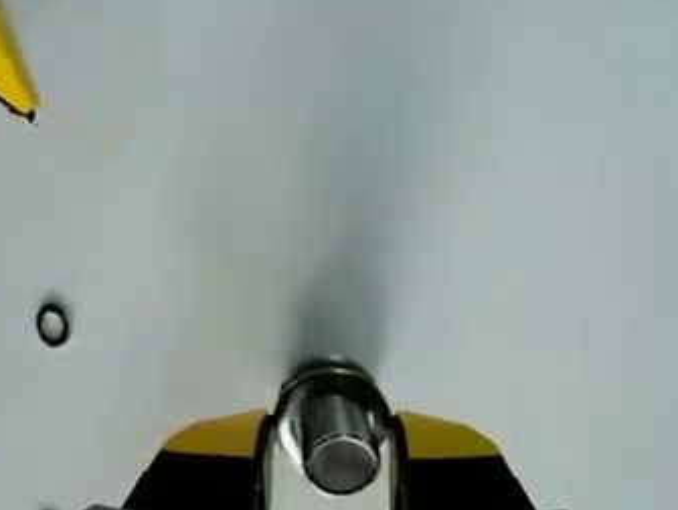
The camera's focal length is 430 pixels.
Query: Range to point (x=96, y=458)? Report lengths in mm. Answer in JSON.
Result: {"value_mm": 149}
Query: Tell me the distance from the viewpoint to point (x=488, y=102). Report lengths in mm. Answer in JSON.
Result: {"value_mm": 171}
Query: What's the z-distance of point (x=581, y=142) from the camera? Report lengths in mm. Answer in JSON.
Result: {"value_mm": 174}
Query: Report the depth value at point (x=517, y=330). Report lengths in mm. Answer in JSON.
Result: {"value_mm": 166}
